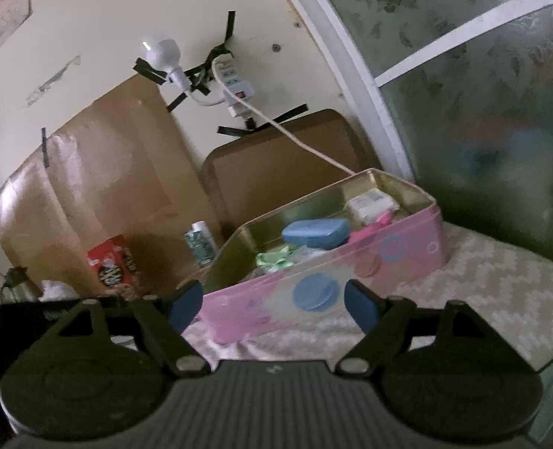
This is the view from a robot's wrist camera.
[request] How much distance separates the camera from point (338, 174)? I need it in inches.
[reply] 22.4 in, roughly.
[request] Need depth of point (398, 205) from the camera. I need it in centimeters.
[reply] Depth: 39.3 cm.
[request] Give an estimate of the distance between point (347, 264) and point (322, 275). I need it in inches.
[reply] It's about 1.0 in.
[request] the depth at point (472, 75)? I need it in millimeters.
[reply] Roughly 259 mm.
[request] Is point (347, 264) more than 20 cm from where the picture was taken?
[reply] Yes
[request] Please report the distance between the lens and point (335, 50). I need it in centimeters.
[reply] Approximately 53.0 cm.
